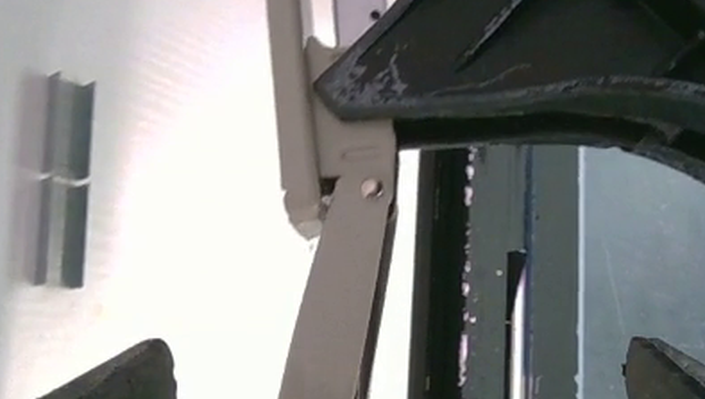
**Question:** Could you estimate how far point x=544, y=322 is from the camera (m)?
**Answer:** 0.463 metres

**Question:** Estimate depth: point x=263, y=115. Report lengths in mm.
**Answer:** 334 millimetres

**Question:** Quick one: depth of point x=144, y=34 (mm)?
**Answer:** 299 millimetres

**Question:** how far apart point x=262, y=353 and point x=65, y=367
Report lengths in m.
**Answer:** 0.082 metres

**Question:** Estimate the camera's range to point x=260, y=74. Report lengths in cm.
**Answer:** 33.7 centimetres

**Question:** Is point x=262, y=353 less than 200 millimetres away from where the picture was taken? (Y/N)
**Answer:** N

